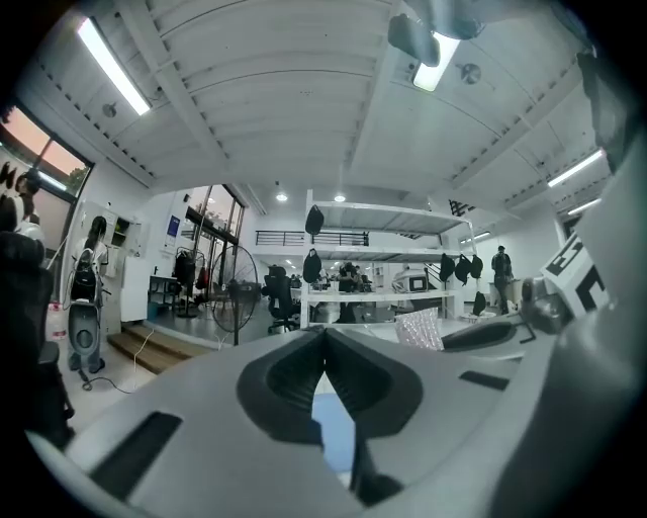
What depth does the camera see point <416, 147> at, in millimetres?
1611 mm or so.
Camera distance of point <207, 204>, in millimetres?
3810 mm from the camera.
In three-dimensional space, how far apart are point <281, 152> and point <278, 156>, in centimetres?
~9.6 cm
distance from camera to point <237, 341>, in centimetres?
It's roughly 120.0 cm from the lens.
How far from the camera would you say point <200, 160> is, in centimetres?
About 166.1 cm.
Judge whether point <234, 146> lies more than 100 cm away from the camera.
yes
